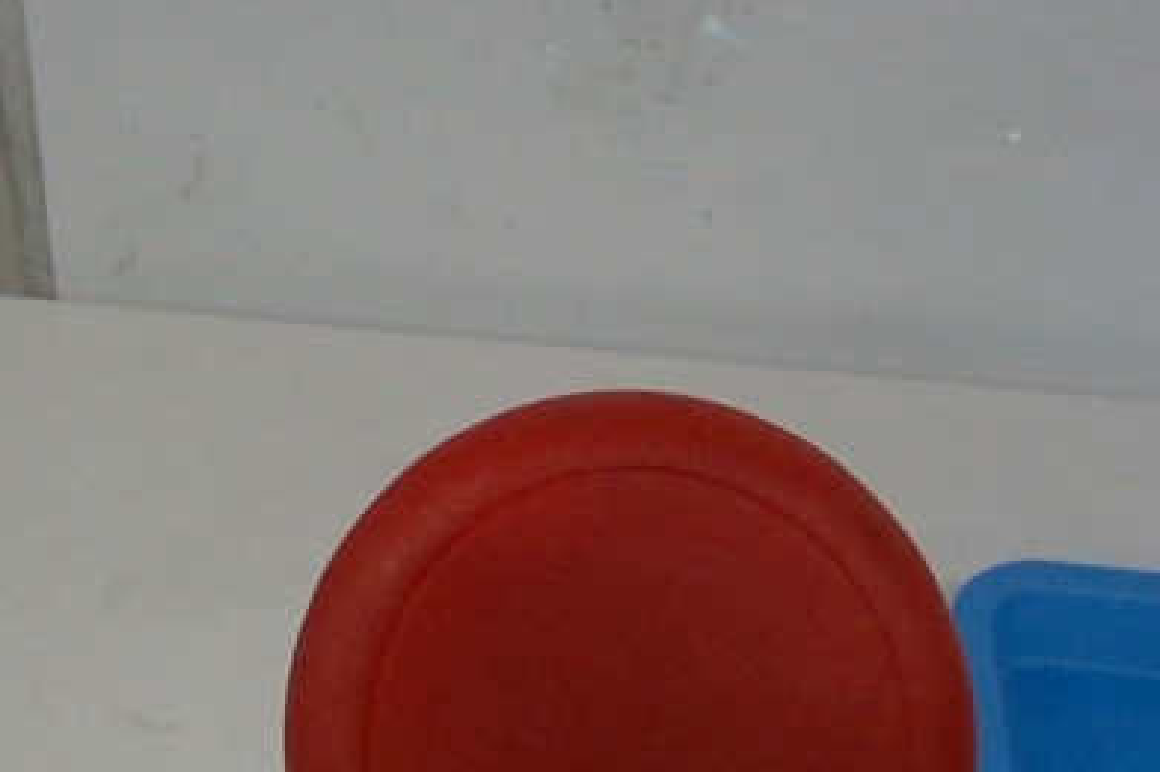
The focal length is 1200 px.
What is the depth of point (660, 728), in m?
0.06
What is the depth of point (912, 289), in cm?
57.7
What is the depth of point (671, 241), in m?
0.59
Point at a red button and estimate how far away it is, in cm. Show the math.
Position in the image: (633, 702)
Opposite edges: (289, 742), (971, 742)
Apparent size = 971 - 289 = 682 px
Physical size ~ 3.7 cm
Distance = focal length * physical size / apparent size = 1200 * 3.7 / 682 = 6.5 cm
